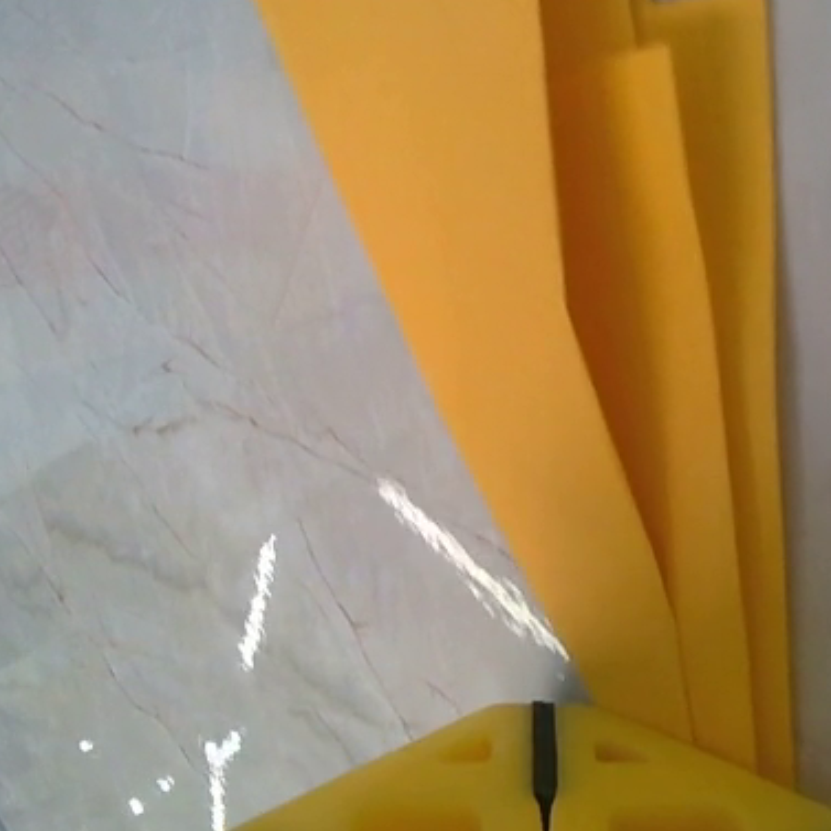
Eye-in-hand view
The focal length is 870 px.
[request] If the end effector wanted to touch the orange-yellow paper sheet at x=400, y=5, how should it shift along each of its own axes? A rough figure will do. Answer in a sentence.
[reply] Relative to the gripper's fingertips, the orange-yellow paper sheet at x=400, y=5 is positioned 0.01 m left, 0.07 m up and 0.01 m forward.
